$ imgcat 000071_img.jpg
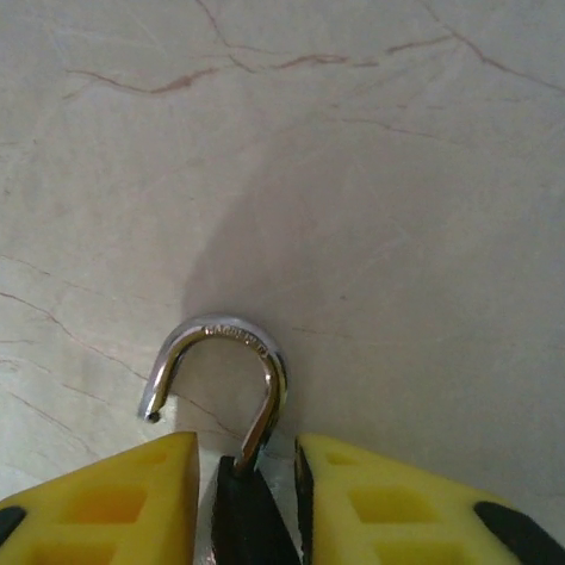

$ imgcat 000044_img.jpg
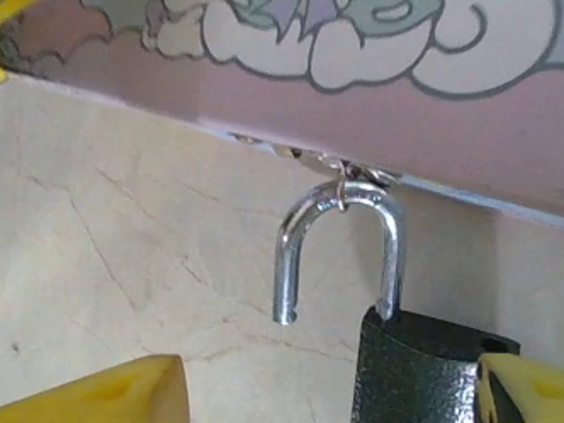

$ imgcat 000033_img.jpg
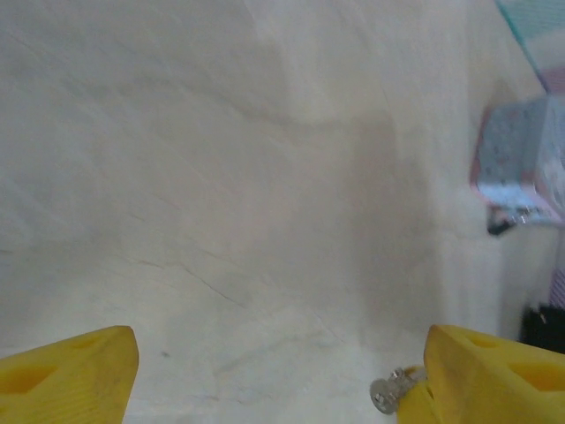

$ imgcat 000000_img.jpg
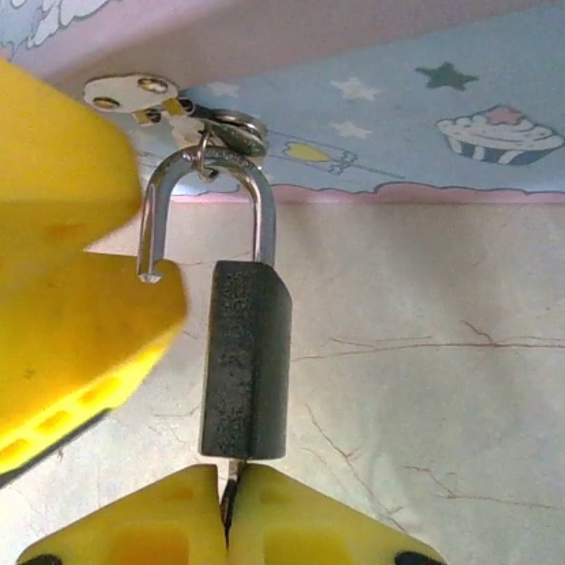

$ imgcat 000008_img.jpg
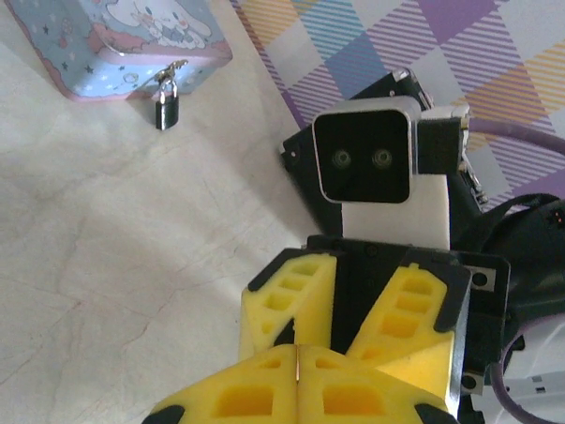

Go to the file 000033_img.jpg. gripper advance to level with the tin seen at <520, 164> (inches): 13.0
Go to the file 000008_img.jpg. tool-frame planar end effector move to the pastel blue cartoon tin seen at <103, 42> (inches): left: 5.7 and up: 3.0
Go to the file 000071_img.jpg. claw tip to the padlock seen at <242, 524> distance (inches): 0.6
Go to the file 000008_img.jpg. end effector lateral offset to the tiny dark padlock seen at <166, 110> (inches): left: 5.2
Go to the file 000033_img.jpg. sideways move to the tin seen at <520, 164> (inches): right: 11.5
